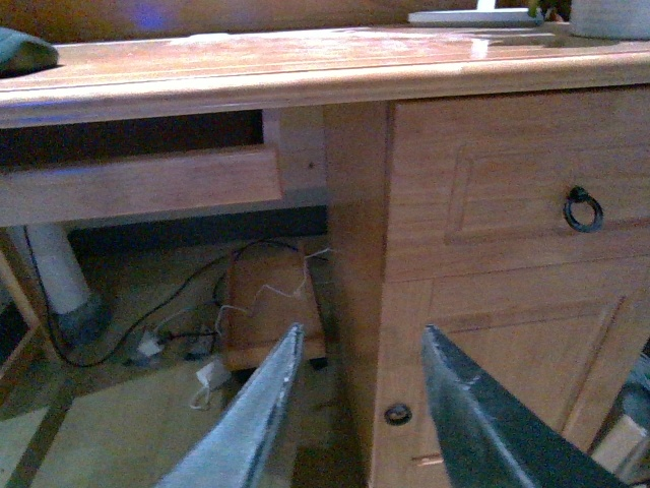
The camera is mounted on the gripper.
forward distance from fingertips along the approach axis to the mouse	30.1cm
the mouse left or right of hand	Left
